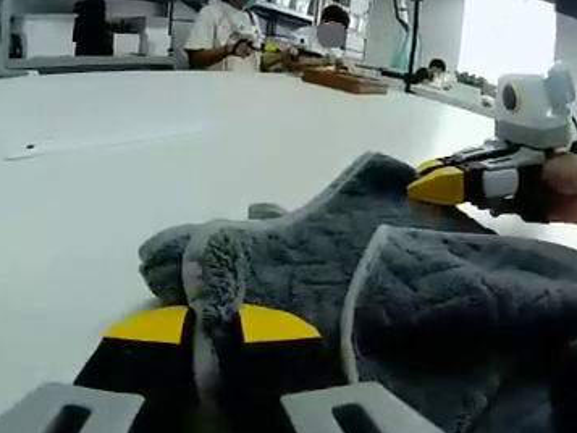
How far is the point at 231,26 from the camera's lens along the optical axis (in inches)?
56.76

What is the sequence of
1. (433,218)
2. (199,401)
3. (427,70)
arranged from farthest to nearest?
1. (427,70)
2. (433,218)
3. (199,401)

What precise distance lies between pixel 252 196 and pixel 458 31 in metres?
6.124

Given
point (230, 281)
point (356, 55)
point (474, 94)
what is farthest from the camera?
point (356, 55)

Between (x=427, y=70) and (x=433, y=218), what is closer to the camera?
(x=433, y=218)

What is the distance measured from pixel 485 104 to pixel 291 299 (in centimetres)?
347.9

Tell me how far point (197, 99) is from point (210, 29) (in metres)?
1.014

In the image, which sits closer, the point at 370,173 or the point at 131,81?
the point at 370,173

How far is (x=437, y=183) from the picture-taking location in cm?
25.0

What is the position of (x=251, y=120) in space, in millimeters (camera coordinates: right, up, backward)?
(-57, 152, -526)

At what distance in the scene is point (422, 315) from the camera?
0.135 metres

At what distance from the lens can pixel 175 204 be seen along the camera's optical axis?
0.243 meters

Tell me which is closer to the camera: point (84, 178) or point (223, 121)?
point (84, 178)

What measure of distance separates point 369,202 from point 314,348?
0.155 meters

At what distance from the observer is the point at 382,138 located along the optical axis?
0.589 metres

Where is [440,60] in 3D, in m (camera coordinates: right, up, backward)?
(2.182, 1.946, -3.988)

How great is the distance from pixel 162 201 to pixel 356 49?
5.035 meters

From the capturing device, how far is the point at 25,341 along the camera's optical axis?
0.347ft

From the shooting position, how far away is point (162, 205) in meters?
0.237

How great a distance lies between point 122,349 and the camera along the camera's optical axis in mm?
82

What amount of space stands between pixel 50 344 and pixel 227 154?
285 millimetres

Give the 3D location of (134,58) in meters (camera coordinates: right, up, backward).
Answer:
(-0.969, 1.010, -1.871)

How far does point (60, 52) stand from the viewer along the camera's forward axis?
1582 mm
